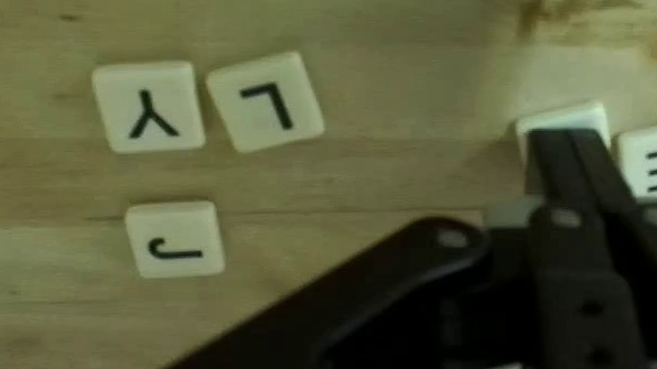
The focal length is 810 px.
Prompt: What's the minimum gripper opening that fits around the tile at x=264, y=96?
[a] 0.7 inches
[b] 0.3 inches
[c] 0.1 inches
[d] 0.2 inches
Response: [a]

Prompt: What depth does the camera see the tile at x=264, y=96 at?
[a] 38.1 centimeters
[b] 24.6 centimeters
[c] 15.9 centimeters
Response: [c]

